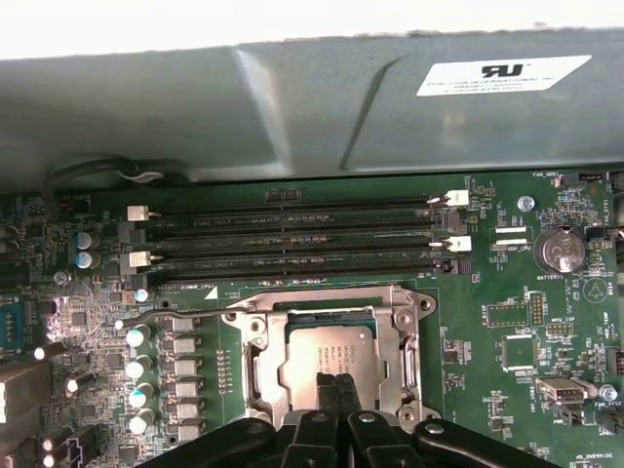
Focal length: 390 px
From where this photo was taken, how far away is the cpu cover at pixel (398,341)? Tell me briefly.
About 18.0 cm.
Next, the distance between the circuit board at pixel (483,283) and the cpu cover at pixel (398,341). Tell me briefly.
They're about 5.1 cm apart.
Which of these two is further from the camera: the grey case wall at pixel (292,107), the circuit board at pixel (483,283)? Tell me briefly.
I think the circuit board.
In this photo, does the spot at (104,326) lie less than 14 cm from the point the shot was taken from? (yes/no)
No.
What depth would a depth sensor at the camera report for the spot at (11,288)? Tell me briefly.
18.4 cm.
